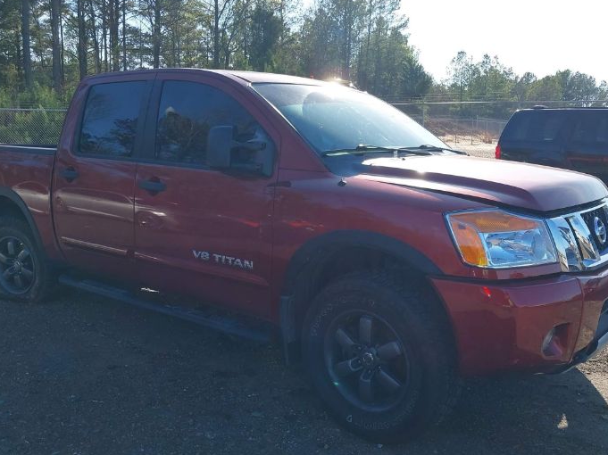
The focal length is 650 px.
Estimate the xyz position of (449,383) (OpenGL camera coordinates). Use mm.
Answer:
(712, -762, -3129)

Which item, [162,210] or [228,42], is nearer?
[162,210]

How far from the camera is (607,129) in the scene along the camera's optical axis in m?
11.6

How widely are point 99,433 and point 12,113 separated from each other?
18134 millimetres

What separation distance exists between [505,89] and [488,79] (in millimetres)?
4275

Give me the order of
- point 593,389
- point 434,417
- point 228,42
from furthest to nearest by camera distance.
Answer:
point 228,42 → point 593,389 → point 434,417

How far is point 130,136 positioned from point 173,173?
65 centimetres

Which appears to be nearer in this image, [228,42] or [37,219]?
[37,219]

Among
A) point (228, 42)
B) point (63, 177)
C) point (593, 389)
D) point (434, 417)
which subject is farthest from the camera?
point (228, 42)

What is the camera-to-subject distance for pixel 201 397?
394 centimetres

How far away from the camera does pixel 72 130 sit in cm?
512

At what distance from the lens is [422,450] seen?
10.9 ft

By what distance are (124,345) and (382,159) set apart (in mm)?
2422

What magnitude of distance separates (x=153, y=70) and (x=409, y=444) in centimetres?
311

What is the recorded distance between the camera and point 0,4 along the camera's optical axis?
1660 inches

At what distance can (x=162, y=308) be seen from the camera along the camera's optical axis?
4.37 meters

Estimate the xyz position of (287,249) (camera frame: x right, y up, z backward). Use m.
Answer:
(-0.10, -0.12, -3.65)

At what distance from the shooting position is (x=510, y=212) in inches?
120

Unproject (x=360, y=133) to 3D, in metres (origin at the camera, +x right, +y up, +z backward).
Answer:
(0.36, 0.61, -4.19)

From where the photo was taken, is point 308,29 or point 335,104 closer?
point 335,104

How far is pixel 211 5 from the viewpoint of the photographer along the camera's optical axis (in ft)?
135

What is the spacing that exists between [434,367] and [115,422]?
5.95 ft

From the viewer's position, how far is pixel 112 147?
4777 millimetres
